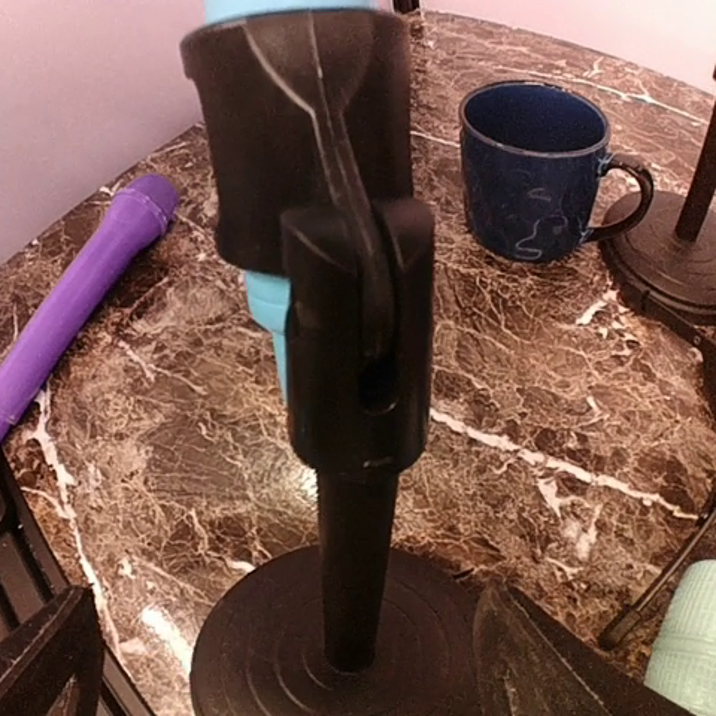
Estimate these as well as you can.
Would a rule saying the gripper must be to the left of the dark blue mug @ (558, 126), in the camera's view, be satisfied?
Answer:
yes
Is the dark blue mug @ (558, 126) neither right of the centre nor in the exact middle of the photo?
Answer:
no
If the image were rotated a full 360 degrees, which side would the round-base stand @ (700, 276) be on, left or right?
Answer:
right
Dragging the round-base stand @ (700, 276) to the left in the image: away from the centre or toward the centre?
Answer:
toward the centre
